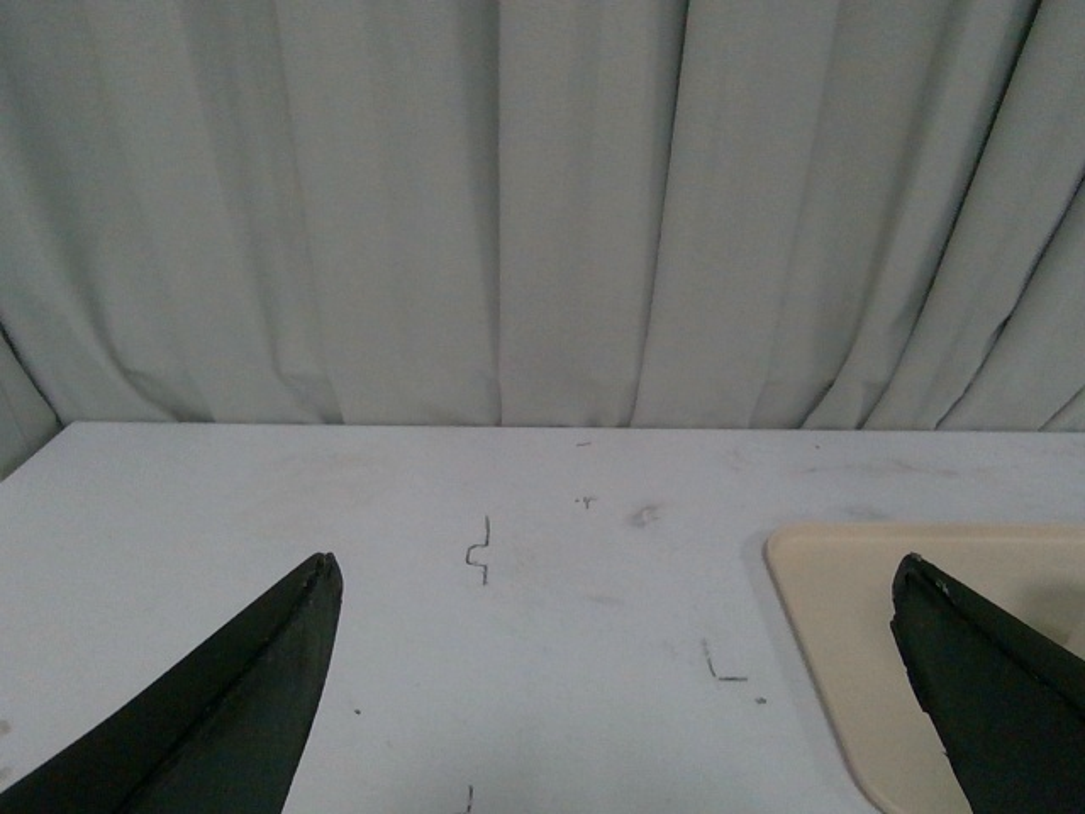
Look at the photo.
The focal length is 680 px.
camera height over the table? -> about 0.327 meters
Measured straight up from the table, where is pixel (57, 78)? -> about 0.291 meters
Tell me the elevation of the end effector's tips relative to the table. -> about 0.257 meters
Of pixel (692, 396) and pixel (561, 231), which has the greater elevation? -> pixel (561, 231)
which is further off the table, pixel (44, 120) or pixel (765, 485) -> pixel (44, 120)
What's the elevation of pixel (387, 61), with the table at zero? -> about 0.304 meters
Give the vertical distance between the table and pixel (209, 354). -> about 0.085 meters
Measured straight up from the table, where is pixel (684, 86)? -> about 0.292 meters
